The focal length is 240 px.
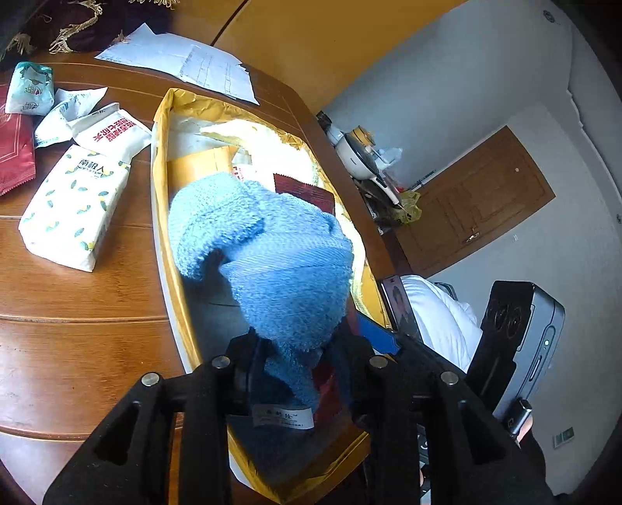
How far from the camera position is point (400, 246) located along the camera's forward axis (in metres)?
2.74

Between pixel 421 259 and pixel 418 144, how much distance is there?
53.14 inches

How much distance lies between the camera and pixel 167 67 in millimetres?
236

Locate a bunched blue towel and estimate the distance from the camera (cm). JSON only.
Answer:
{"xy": [272, 256], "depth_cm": 8.4}

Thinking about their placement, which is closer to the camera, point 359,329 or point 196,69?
point 359,329

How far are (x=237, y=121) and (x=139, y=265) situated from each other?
0.437ft

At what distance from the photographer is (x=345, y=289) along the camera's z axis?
0.311 feet

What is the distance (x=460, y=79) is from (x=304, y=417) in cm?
223.0

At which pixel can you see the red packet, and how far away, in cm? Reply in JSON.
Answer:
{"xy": [307, 192], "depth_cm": 16.4}

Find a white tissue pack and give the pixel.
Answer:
(74, 210)

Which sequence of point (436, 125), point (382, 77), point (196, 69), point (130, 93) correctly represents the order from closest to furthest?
point (130, 93) → point (196, 69) → point (382, 77) → point (436, 125)

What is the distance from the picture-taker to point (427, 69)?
3.630 feet

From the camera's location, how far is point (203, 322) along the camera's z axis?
0.452 feet

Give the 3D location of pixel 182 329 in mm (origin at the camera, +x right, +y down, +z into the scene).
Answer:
(-49, 32, 89)

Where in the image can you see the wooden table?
(78,303)

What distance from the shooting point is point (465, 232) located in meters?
2.23

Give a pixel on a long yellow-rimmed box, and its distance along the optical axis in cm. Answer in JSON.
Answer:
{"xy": [159, 218], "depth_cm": 10.0}

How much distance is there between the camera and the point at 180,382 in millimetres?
72

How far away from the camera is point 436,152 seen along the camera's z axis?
2.01 meters

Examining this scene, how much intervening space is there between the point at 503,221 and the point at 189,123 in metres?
2.93

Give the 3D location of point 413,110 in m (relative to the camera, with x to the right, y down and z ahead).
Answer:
(0.885, -1.107, 1.449)
